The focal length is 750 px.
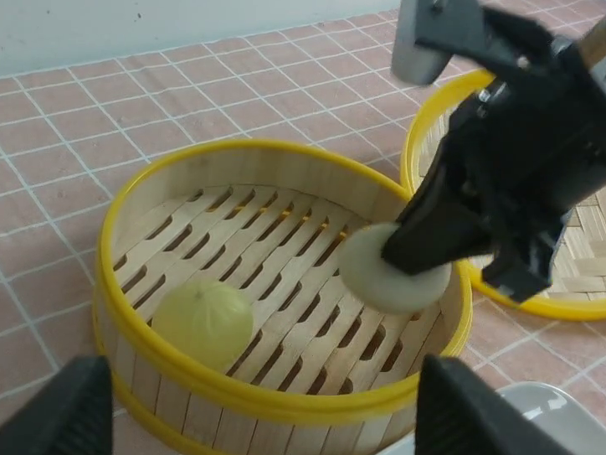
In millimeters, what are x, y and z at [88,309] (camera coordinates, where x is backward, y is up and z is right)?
(-435, -48, -126)

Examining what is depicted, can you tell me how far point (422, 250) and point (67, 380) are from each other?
31.8 cm

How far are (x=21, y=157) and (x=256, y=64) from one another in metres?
0.252

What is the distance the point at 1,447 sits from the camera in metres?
0.084

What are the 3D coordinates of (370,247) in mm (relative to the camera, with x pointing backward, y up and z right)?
(-439, -11, 38)

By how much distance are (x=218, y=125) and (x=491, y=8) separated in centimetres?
30.7

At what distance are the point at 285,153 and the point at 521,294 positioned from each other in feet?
0.734

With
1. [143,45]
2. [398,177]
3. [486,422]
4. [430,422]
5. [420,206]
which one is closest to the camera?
[486,422]

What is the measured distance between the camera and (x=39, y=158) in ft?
1.716

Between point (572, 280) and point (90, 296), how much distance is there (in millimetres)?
331

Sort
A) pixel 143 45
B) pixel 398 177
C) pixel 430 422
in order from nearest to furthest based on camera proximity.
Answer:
1. pixel 430 422
2. pixel 398 177
3. pixel 143 45

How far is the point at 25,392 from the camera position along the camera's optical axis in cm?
38.6

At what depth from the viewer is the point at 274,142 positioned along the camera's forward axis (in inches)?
20.10

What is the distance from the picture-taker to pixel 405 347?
0.427m

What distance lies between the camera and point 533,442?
9.2 centimetres

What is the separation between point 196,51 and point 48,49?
0.132 metres

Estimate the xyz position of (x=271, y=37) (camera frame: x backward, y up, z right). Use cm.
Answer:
(-73.4, 18.6, -3.1)

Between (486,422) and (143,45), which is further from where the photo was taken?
(143,45)

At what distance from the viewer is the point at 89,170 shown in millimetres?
527

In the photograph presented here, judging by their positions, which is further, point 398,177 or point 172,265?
point 398,177

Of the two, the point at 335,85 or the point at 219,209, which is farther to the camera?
the point at 335,85

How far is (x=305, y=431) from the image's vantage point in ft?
1.185

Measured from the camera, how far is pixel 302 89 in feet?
2.211
